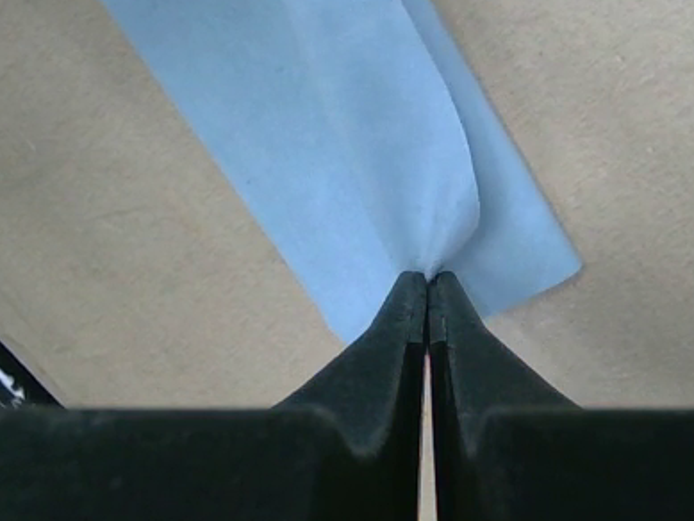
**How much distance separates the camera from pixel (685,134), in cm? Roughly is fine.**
approximately 14 centimeters

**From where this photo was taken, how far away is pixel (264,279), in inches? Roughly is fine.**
approximately 7 inches

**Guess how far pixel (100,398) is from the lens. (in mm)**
approximately 226 millimeters

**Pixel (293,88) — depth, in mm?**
approximately 164 millimeters

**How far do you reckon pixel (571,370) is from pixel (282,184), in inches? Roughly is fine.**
approximately 3 inches

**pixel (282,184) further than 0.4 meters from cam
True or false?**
false

